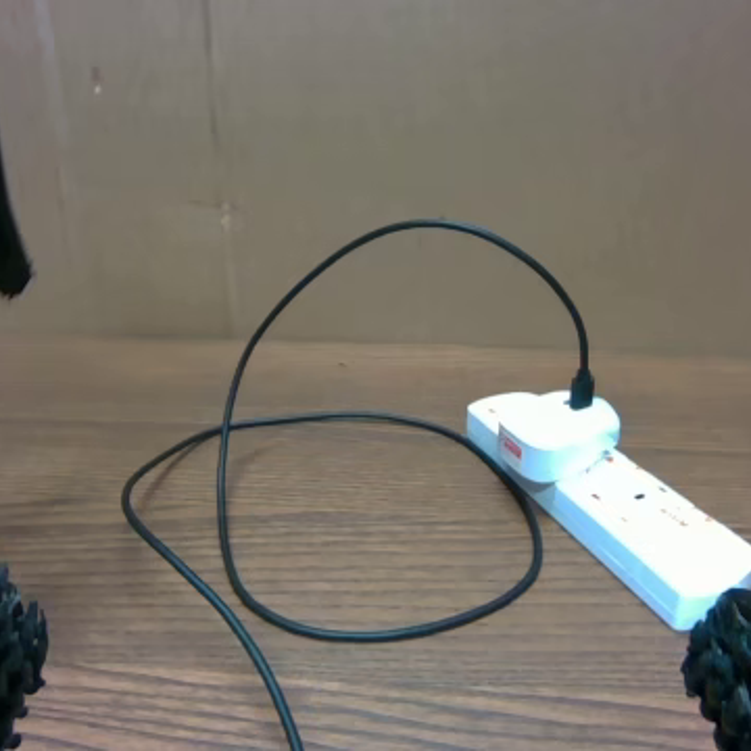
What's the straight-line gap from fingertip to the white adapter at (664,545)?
29.6 centimeters
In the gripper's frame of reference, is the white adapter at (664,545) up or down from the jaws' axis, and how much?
down 15.4 centimeters
